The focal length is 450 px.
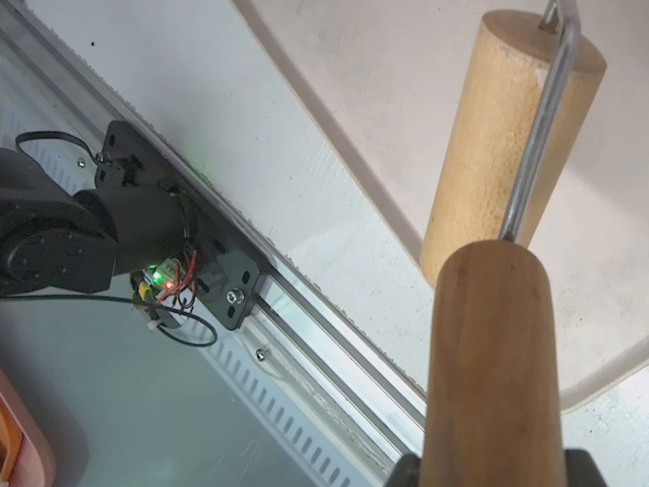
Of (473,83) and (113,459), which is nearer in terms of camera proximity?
(473,83)

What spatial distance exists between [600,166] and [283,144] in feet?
0.742

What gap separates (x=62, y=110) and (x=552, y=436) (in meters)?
0.544

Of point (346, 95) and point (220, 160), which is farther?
point (220, 160)

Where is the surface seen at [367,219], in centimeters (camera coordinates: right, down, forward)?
(3.3, -1.5, 32.0)

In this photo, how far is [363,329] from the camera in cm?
34.1

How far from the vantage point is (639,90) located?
0.197 metres

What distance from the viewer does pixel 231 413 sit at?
444 mm

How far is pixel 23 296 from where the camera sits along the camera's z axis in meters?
0.315

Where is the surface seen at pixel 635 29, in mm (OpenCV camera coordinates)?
(158, -103, 193)

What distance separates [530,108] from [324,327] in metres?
0.273

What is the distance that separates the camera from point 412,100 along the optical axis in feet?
0.919

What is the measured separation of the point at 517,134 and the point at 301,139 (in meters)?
0.235

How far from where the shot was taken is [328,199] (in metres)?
0.338

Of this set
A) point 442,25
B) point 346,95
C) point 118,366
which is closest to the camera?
point 442,25

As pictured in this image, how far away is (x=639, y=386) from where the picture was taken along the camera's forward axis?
0.740 feet

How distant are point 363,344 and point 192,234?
168mm

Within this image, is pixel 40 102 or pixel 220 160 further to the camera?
pixel 40 102

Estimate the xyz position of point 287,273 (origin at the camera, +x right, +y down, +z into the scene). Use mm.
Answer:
(-23, 21, 377)

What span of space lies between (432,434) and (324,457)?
33.1 cm

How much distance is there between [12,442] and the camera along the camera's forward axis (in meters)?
0.622

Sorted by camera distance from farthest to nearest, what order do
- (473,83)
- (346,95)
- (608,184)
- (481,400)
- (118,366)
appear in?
(118,366), (346,95), (608,184), (473,83), (481,400)

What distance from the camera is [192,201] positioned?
41.2cm
